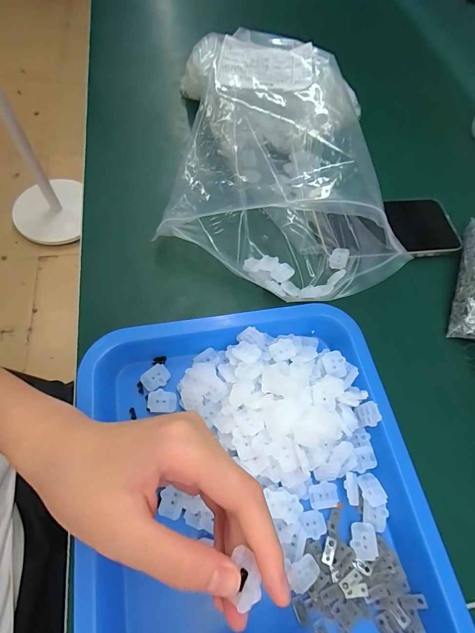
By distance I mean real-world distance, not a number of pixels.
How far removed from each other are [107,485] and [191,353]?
0.449ft

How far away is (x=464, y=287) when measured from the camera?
0.324 m

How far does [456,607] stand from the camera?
0.221 metres

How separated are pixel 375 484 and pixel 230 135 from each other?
32.8 cm

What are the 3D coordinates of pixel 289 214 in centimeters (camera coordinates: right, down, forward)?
(5.1, -10.0, 32.6)

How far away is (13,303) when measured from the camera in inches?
40.38

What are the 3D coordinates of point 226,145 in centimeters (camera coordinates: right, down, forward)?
(-1.1, -16.6, 32.3)

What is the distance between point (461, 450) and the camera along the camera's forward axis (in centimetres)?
28.0

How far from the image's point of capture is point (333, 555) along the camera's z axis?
8.74 inches

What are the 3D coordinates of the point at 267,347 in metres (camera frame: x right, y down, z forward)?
(0.025, 0.026, 0.278)

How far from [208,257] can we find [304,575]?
0.836 ft

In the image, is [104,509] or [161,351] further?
[161,351]

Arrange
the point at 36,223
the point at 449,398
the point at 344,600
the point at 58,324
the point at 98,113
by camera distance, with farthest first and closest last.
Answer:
the point at 36,223 > the point at 58,324 > the point at 98,113 > the point at 449,398 > the point at 344,600

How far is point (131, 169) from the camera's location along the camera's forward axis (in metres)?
0.377

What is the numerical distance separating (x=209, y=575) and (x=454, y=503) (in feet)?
0.729

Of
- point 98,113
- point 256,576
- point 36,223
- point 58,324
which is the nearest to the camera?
point 256,576

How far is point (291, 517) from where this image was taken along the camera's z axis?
0.728 feet

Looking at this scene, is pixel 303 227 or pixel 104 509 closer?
pixel 104 509

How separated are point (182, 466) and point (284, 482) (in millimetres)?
110

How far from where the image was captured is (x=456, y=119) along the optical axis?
464mm

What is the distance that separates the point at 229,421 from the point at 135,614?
0.460ft

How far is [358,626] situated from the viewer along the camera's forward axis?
211mm
